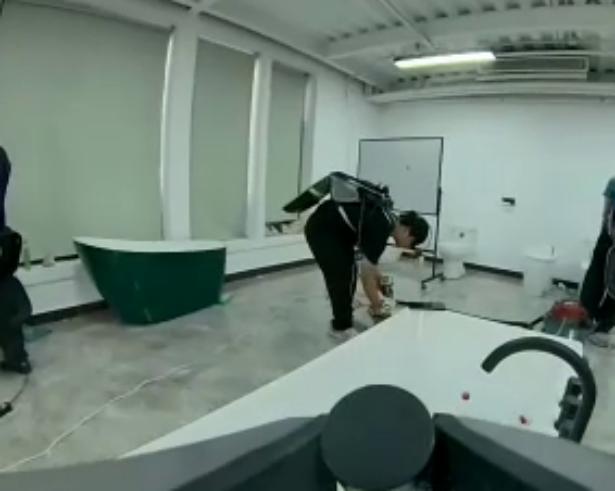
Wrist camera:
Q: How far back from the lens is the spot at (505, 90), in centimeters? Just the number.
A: 352.6
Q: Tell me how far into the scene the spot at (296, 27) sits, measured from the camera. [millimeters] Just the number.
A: 3654
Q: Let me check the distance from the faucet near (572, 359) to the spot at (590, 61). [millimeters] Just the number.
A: 4594
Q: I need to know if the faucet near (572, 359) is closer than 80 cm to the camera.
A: yes
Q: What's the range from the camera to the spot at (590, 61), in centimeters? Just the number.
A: 280.5
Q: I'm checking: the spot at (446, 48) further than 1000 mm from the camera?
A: yes
